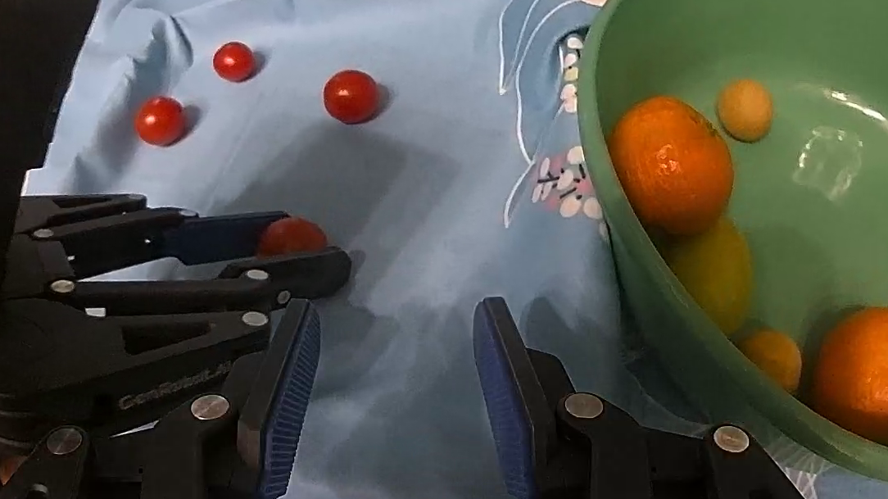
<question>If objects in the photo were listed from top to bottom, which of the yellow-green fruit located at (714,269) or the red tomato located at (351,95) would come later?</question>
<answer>the yellow-green fruit</answer>
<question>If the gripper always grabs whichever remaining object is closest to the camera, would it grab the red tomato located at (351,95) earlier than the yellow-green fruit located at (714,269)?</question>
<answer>no</answer>
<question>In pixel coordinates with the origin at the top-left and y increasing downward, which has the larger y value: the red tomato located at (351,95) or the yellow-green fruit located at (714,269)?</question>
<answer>the yellow-green fruit</answer>
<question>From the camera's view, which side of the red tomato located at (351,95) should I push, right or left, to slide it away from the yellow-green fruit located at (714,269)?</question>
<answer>right</answer>
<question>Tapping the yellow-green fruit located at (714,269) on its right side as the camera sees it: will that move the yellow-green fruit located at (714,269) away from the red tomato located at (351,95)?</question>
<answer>no</answer>
